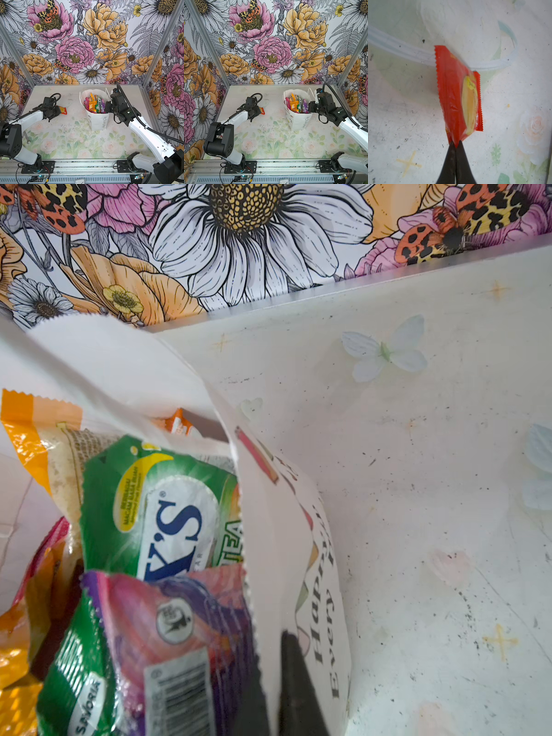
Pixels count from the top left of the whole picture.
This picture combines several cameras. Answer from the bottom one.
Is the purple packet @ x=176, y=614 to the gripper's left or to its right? Left
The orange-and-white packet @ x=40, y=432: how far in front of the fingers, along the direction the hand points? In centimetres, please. 6.9 cm
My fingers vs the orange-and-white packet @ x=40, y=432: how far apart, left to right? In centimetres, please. 10.2 cm left
